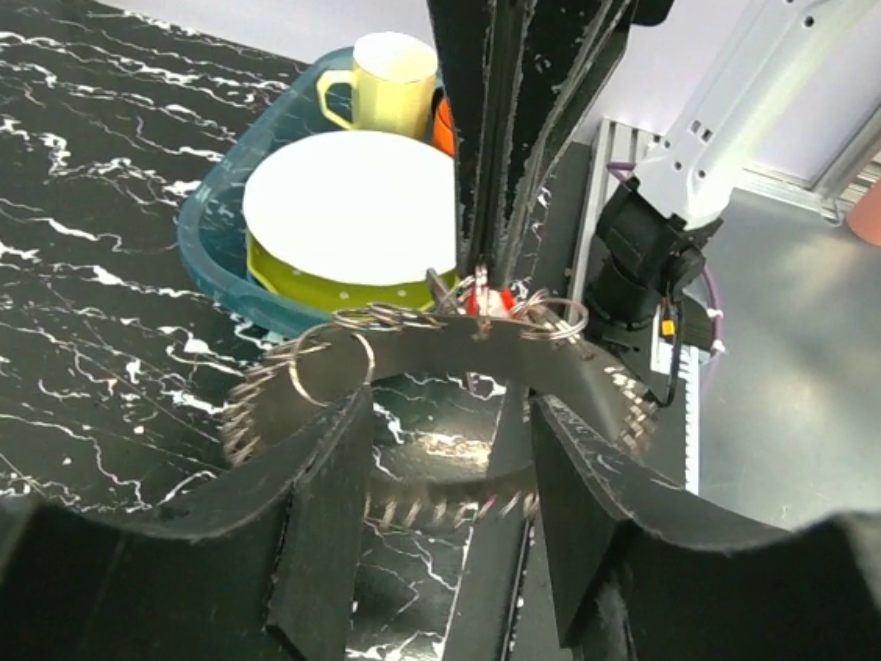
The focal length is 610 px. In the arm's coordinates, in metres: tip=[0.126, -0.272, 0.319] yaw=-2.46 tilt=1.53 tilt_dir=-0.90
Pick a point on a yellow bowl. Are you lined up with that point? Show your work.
Yellow bowl: at (327, 296)
Going straight down, the gripper lands at: (381, 647)
Offset right in the image ≈ -0.066 m
Offset up in the image ≈ 0.233 m
Image right, in the arm's axes = (cos(yaw), sin(yaw)) = (cos(-2.46), sin(-2.46)) = (-0.777, -0.630)
Image up, in the arm's axes = (-sin(yaw), cos(yaw)) = (0.630, -0.777)
Move = offset right × image right + offset up × image up = -0.066 × (-0.777, -0.630) + 0.233 × (0.630, -0.777) = (0.198, -0.139) m
Target = tip + move = (0.126, -0.272) + (0.198, -0.139) = (0.324, -0.411) m
Length of the move = √(0.198² + (-0.139)²) = 0.242 m
Lined up (within 0.02 m)? 0.242 ≥ 0.02, so no
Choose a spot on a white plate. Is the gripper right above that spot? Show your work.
White plate: at (352, 207)
Going straight down, the gripper lands at: (381, 647)
Offset right in the image ≈ -0.058 m
Offset up in the image ≈ 0.325 m
Image right, in the arm's axes = (cos(yaw), sin(yaw)) = (cos(-2.46), sin(-2.46)) = (-0.777, -0.630)
Image up, in the arm's axes = (-sin(yaw), cos(yaw)) = (0.630, -0.777)
Move = offset right × image right + offset up × image up = -0.058 × (-0.777, -0.630) + 0.325 × (0.630, -0.777) = (0.250, -0.216) m
Target = tip + move = (0.126, -0.272) + (0.250, -0.216) = (0.376, -0.488) m
Length of the move = √(0.250² + (-0.216)²) = 0.330 m
Lined up (within 0.02 m)? 0.330 ≥ 0.02, so no
